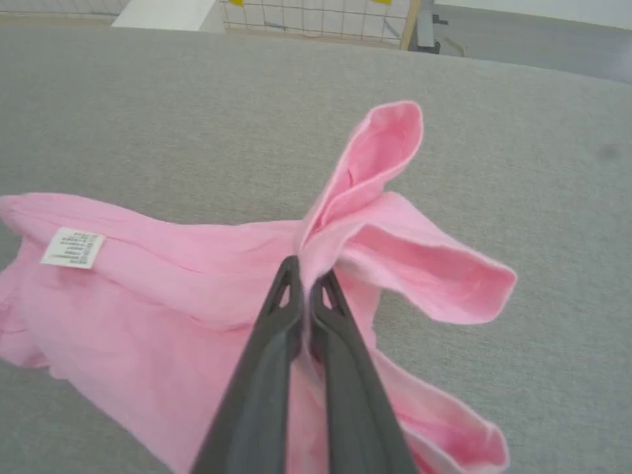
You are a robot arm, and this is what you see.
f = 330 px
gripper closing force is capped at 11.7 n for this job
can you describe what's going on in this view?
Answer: a dark two-fingered gripper is holding up part of a soft pink cloth item over a plain grey surface. the rest of the cloth lies crumpled on the surface. along the top edge there's a bit of background with a wire grid and some yellow bits.
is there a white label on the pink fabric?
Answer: yes, there is
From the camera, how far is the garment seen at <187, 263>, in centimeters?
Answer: roughly 18.8 cm
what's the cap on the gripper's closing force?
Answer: the closing force is capped at 11.7 n.
